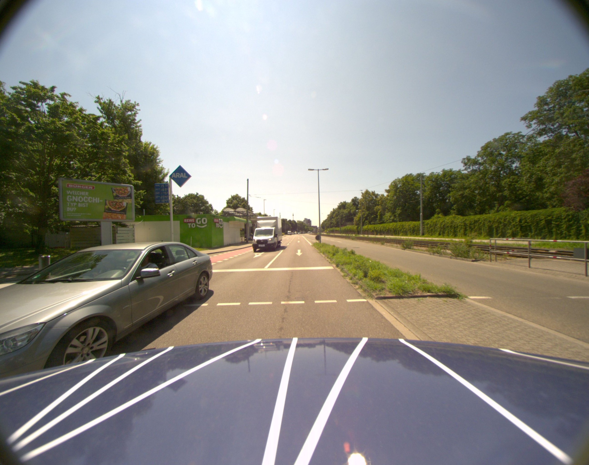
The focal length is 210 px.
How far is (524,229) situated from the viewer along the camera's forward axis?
19.8m

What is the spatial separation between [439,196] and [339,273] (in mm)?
44681

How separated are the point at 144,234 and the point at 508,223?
38.7m

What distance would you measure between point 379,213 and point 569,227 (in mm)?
42397

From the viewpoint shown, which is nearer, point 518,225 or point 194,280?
point 194,280

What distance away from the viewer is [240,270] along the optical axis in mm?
9497

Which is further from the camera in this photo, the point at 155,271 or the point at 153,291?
the point at 155,271

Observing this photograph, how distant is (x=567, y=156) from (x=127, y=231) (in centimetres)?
4405

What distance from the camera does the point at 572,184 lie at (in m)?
16.4

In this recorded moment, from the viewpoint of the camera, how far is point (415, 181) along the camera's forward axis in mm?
52051

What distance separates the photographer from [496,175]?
28794 millimetres

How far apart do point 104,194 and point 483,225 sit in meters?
36.8

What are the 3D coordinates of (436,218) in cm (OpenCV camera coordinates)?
(2197, -255, 3219)

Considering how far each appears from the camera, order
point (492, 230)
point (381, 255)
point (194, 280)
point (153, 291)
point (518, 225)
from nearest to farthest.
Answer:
point (153, 291) → point (194, 280) → point (381, 255) → point (518, 225) → point (492, 230)

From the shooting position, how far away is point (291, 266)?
9.87 metres

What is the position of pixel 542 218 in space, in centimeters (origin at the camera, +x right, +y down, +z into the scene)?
(2180, -140, 1826)

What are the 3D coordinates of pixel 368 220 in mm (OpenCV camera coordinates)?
(23405, -4576, 66572)

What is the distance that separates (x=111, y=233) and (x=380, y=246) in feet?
75.7

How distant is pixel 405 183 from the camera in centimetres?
4774

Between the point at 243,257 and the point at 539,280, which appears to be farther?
the point at 243,257

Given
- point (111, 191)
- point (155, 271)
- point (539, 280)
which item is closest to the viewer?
point (155, 271)

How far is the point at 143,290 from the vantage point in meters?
3.15

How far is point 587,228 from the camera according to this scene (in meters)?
15.6
